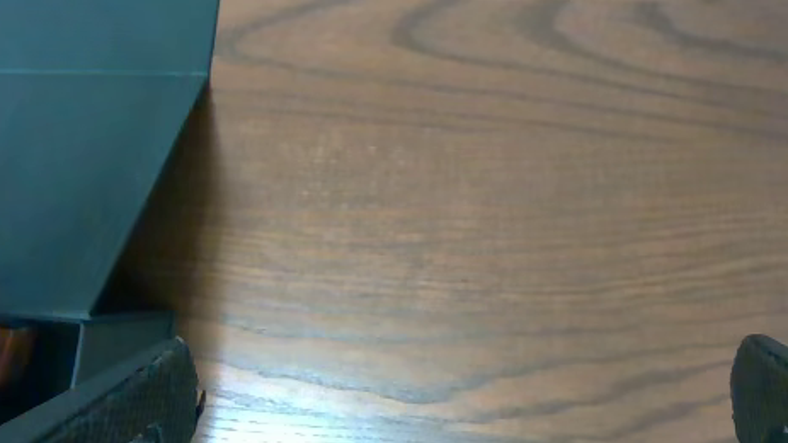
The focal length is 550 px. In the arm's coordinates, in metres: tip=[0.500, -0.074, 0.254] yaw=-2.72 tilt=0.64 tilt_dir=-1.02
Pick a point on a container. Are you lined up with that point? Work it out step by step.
Container: pixel (70, 130)
Spot straight below the gripper: (497, 318)
Gap right in the picture ~ -0.292 m
Gap up in the picture ~ 0.122 m
Picture right, in the arm's axes = (cos(yaw), sin(yaw)) = (cos(-2.72), sin(-2.72)) = (-0.912, -0.409)
Picture up, in the arm's axes = (-sin(yaw), cos(yaw)) = (0.409, -0.912)
Move = gap right * picture right + gap up * picture up = -0.292 * (-0.912, -0.409) + 0.122 * (0.409, -0.912) = (0.316, 0.008) m
Target = tip + move = (0.500, -0.074) + (0.316, 0.008) = (0.816, -0.066) m
Distance to move = sqrt(0.316**2 + 0.008**2) = 0.316 m
Lined up (within 0.02 m)? 0.316 >= 0.02, so no
